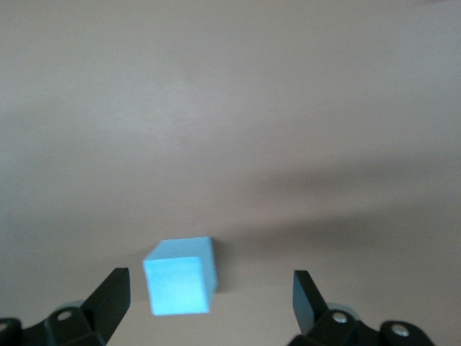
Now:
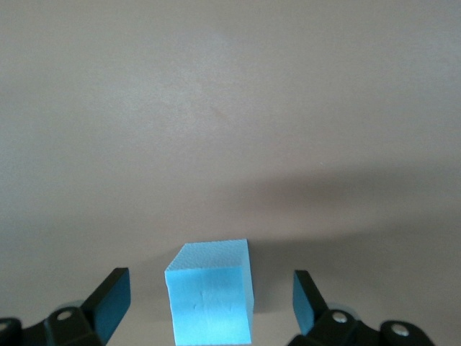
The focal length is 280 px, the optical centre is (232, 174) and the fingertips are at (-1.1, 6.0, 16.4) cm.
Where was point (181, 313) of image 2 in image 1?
[157, 292]
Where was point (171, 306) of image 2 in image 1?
[150, 287]
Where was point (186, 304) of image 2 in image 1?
[161, 285]
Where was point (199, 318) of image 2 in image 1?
[169, 295]
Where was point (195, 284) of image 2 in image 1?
[165, 269]
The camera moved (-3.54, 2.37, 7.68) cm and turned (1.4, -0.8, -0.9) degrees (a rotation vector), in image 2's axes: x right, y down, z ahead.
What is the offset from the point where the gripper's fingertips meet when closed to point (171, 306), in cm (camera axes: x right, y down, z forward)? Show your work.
Match in image 1: (150, 287)
Lens distortion: small
Corrected for the turn = (150, 287) rotated by (-1.4, 0.8, 0.9) degrees = (152, 293)
Shift in x = 152 - 171 = -19 px
Pixels from centre = 152 - 232 = -80 px
Depth = (focal length * move right - pixels from centre * move ahead) / shift = (280 * (-3.54) - (-80) * 7.68) / (-19) = (-991.2 - (-614.4)) / (-19) = -376.8 / (-19) = 19.8 cm
Right of the camera: about -4.3 cm
Down from the camera: about 9.5 cm
From the fingertips = (right, down, depth) - fingertips = (-4.3, 9.5, 19.8) - (-1.1, 6.0, 16.4) = (-3.2, 3.5, 3.4) cm
If I closed now, would that point be between the fingertips? no
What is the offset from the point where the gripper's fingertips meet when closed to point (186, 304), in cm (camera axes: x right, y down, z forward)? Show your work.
Match in image 1: (161, 285)
Lens distortion: small
Corrected for the turn = (161, 285) rotated by (-1.4, 0.8, 0.9) degrees = (163, 291)
Shift in x = 163 - 186 = -23 px
Pixels from centre = 163 - 232 = -69 px
Depth = (focal length * move right - pixels from centre * move ahead) / shift = (280 * (-3.54) - (-69) * 7.68) / (-23) = (-991.2 - (-529.92)) / (-23) = -461.28 / (-23) = 20.1 cm
Right of the camera = (x - centre x) * depth / focal length = (186 - 232) * 20.1 / 280 = -3.3 cm
Down from the camera = (y - centre y) * depth / focal length = (304 - 174) * 20.1 / 280 = 9.3 cm
From the fingertips = (right, down, depth) - fingertips = (-3.3, 9.3, 20.1) - (-1.1, 6.0, 16.4) = (-2.2, 3.3, 3.7) cm
If I closed now, would that point be between the fingertips? no
